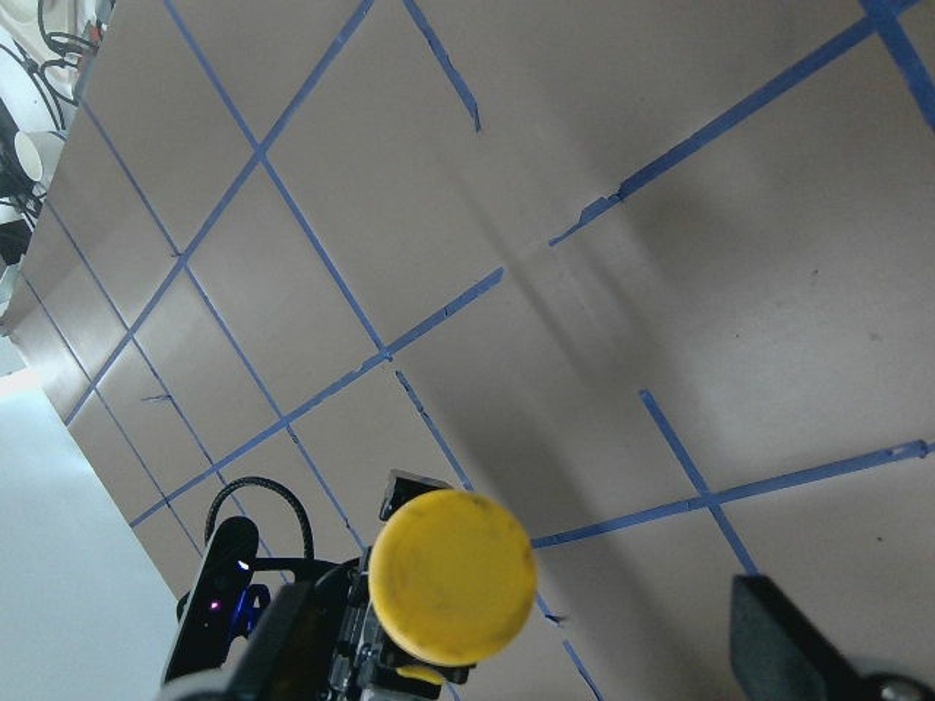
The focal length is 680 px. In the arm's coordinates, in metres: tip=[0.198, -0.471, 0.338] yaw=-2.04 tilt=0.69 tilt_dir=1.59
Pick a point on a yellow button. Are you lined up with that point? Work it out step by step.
Yellow button: pixel (453, 565)
Spot straight below the gripper: (825, 257)
Error right in the image ≈ -0.056 m
Error up in the image ≈ -0.050 m
Image right, in the arm's axes = (cos(yaw), sin(yaw)) = (cos(-2.04), sin(-2.04)) = (-0.452, -0.892)
Image up, in the arm's axes = (-sin(yaw), cos(yaw)) = (0.892, -0.452)
Move = error right × image right + error up × image up = -0.056 × (-0.452, -0.892) + (-0.050) × (0.892, -0.452) = (-0.019, 0.073) m
New position = tip + move = (0.198, -0.471) + (-0.019, 0.073) = (0.179, -0.398) m
Distance to move = √((-0.019)² + 0.073²) = 0.075 m
Lined up (within 0.02 m)? 0.075 ≥ 0.02, so no
